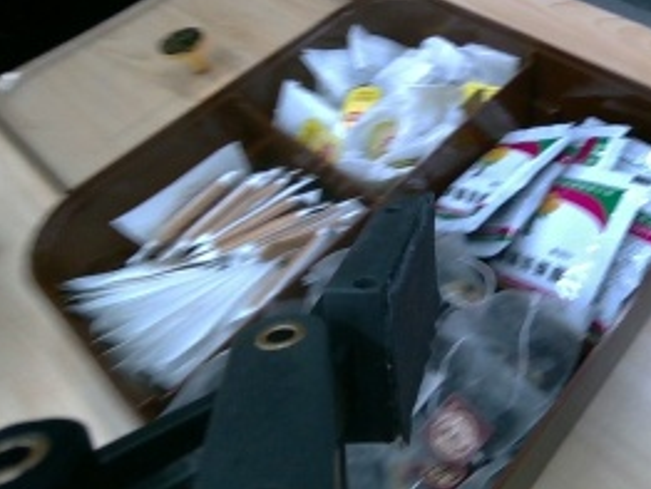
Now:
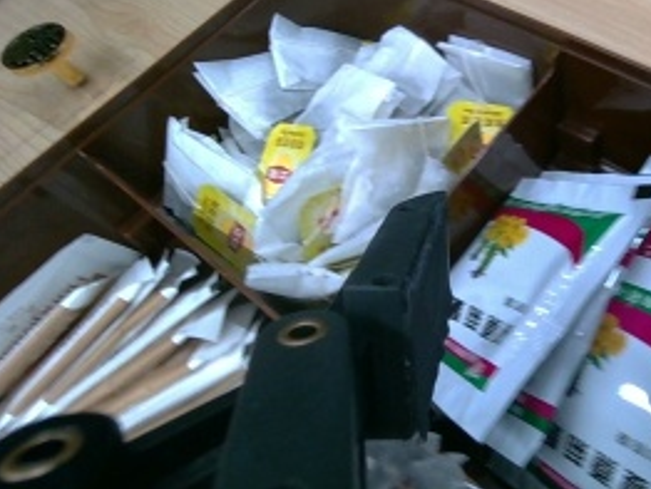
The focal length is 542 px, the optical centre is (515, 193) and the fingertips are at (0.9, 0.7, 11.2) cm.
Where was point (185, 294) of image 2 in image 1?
[293, 182]
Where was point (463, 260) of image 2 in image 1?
[467, 171]
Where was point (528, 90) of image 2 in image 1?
[513, 74]
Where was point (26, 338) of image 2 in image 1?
[193, 200]
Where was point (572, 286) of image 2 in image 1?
[528, 170]
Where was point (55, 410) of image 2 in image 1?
[214, 238]
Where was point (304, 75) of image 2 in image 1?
[370, 62]
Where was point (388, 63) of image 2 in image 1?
[428, 55]
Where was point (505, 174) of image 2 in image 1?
[497, 128]
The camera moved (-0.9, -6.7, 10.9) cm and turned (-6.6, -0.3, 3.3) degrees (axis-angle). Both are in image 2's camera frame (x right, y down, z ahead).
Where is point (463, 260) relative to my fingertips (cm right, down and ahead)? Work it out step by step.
In image 1: (467, 171)
Lens distortion: small
Corrected for the turn = (467, 171) rotated by (6.6, 0.3, -3.3) degrees = (466, 111)
Shift in y = 111 − 260 = -149 px
Pixels from centre = 111 − 193 = -82 px
Depth = (focal length × move down − pixels from centre × move ahead) / shift = (542 × (-6.7) − (-82) × 10.9) / (-149) = (-3631.4 − (-893.8)) / (-149) = -2737.6 / (-149) = 18.4 cm
Right of the camera = (x − centre x) × depth / focal length = (463 − 515) × 18.4 / 542 = -1.8 cm
Down from the camera = (y − centre y) × depth / focal length = (260 − 193) × 18.4 / 542 = 2.3 cm
From the fingertips = (right, down, depth) − fingertips = (-1.8, 2.3, 18.4) − (0.9, 0.7, 11.2) = (-2.7, 1.6, 7.2) cm
Between the fingers? no
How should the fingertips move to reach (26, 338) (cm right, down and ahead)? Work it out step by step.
In image 1: (193, 200)
Lens distortion: small
Corrected for the turn = (193, 200) rotated by (6.6, 0.3, -3.3) degrees = (195, 156)
Shift in y = 156 − 338 = -182 px
Pixels from centre = 156 − 193 = -37 px
Depth = (focal length × move down − pixels from centre × move ahead) / shift = (542 × (-6.7) − (-37) × 10.9) / (-182) = (-3631.4 − (-403.3)) / (-182) = -3228.1 / (-182) = 17.7 cm
Right of the camera ≈ -16.2 cm
Down from the camera ≈ 4.8 cm
From the fingertips = (right, down, depth) − fingertips = (-16.2, 4.8, 17.7) − (0.9, 0.7, 11.2) = (-17.1, 4.1, 6.5) cm
Between the fingers? no
